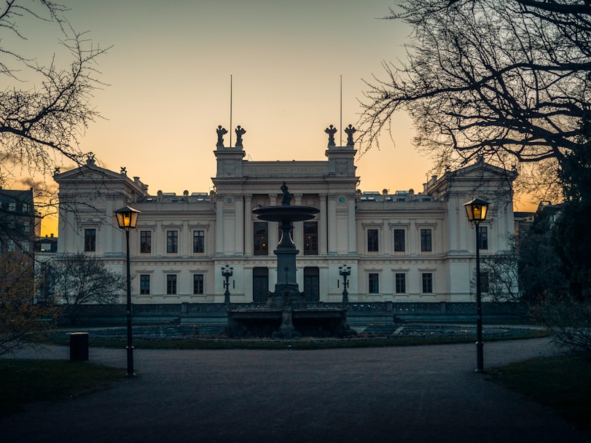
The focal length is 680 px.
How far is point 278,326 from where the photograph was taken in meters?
25.6

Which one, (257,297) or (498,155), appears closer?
(498,155)

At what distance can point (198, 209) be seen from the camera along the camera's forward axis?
59928 mm

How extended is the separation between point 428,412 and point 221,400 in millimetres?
3285

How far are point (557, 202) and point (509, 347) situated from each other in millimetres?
8519

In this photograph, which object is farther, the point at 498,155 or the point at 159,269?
the point at 159,269

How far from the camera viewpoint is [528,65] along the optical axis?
1067 cm

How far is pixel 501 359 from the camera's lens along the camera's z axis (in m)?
17.1

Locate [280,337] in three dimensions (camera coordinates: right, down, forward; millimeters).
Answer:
(-553, 4188, 24638)

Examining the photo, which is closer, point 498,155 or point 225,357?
point 498,155

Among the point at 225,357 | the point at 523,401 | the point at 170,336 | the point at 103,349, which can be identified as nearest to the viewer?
the point at 523,401

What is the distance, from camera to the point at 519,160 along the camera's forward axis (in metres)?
11.9

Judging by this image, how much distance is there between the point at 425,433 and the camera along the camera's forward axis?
8.16m

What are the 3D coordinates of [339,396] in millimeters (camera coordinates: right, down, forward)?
(711, 2842, 11136)

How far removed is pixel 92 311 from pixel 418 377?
3106 centimetres

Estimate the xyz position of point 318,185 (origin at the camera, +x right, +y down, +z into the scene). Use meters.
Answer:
(1.93, -3.09, 58.51)

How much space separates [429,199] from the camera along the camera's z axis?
2469 inches

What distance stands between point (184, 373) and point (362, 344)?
842cm

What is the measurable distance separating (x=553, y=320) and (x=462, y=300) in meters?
42.9

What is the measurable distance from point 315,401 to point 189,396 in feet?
6.98

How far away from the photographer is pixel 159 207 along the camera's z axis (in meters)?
60.3

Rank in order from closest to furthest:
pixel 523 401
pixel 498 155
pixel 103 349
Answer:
pixel 523 401 < pixel 498 155 < pixel 103 349

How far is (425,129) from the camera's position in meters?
12.2
